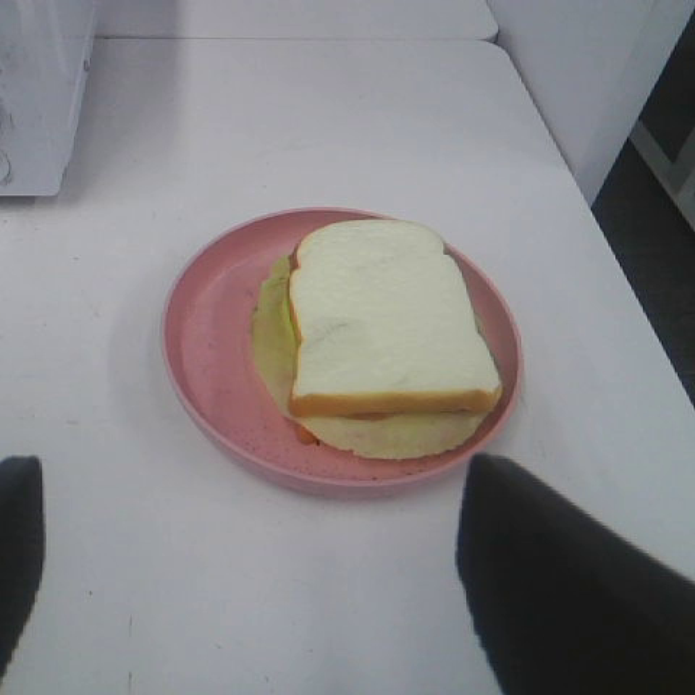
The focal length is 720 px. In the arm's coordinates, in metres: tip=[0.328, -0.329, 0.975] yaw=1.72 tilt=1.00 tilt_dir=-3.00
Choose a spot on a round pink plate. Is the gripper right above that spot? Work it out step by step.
Round pink plate: pixel (212, 364)
Going straight down, the gripper lands: below the picture
Offset right in the picture: about -0.013 m
Offset up in the picture: about 0.194 m
Picture right, in the arm's axes = (cos(yaw), sin(yaw)) = (cos(1.72), sin(1.72)) = (-0.149, 0.989)
Picture up, in the arm's axes = (-sin(yaw), cos(yaw)) = (-0.989, -0.149)
Move = offset right * picture right + offset up * picture up = -0.013 * (-0.149, 0.989) + 0.194 * (-0.989, -0.149) = (-0.190, -0.042) m
Goal = tip + move = (0.328, -0.329) + (-0.190, -0.042) = (0.138, -0.371) m
Distance to move = sqrt((-0.190)^2 + (-0.042)^2) = 0.195 m
Lined up (within 0.02 m)? 0.195 >= 0.02, so no
